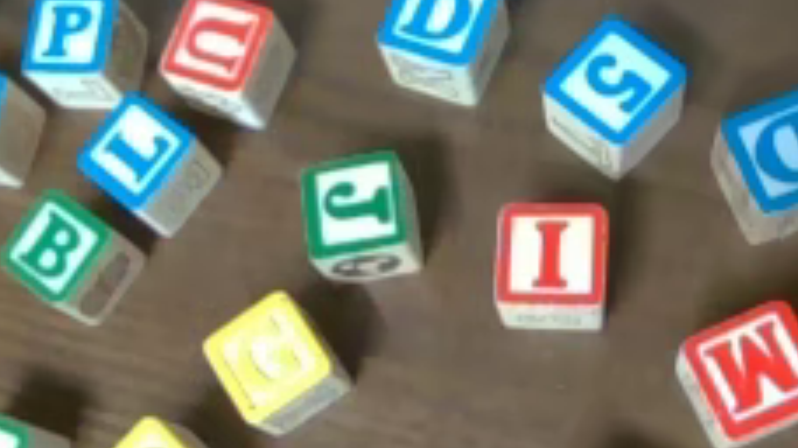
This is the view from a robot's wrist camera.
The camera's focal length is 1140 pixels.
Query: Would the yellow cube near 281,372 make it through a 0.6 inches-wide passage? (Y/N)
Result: N
